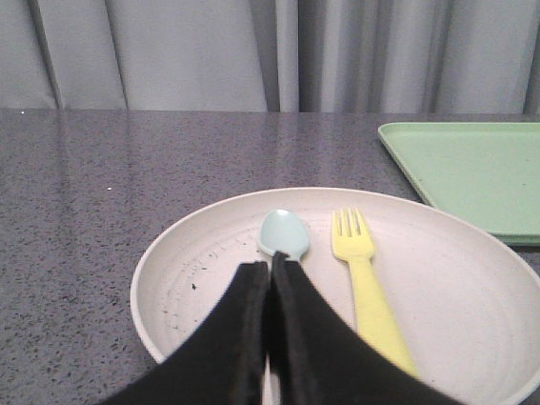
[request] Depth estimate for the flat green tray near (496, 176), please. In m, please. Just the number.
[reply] 0.422
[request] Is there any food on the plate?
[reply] No, no food
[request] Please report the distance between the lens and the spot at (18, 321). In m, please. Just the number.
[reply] 0.243
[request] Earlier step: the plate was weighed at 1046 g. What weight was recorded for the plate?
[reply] 1046 g
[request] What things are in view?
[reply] Plate, fork, spoon, green tray, dark gripper
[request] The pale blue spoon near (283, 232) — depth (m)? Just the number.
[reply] 0.306
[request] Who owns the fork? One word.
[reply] Unknown
